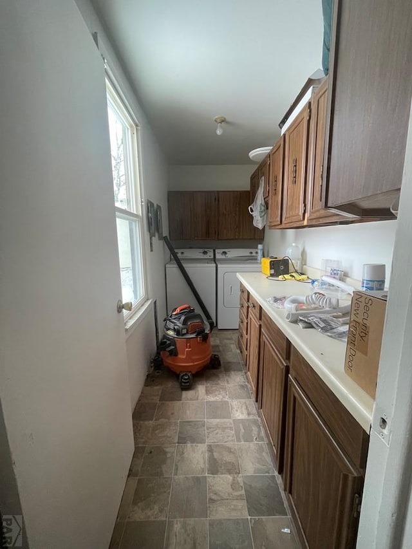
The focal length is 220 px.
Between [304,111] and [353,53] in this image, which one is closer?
[353,53]

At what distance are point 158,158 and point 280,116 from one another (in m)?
1.42

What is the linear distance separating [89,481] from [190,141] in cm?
299

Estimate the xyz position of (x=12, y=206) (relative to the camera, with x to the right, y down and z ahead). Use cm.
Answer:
(-42, -15, 47)

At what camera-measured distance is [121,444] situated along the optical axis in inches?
43.1

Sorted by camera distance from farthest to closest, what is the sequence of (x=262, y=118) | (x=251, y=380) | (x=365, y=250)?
1. (x=262, y=118)
2. (x=251, y=380)
3. (x=365, y=250)

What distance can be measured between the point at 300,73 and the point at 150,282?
6.76 ft

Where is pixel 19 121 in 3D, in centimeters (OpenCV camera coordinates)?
(-42, -35, 49)

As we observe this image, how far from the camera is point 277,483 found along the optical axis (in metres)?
1.18

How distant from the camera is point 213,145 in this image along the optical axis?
275 centimetres

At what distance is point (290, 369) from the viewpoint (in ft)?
3.29

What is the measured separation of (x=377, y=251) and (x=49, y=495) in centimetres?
175

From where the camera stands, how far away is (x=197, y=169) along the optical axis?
3.56 m

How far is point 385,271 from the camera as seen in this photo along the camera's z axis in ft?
3.78

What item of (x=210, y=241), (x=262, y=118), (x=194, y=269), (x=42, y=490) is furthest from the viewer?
(x=210, y=241)

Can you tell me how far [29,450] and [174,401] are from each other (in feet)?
4.68

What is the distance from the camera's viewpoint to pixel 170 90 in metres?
1.70

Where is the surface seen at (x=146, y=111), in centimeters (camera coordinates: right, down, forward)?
(-54, -148, 197)

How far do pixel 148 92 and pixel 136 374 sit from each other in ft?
7.38

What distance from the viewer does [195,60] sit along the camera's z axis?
4.60ft

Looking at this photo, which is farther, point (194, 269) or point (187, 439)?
point (194, 269)

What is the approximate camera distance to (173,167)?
3539 millimetres
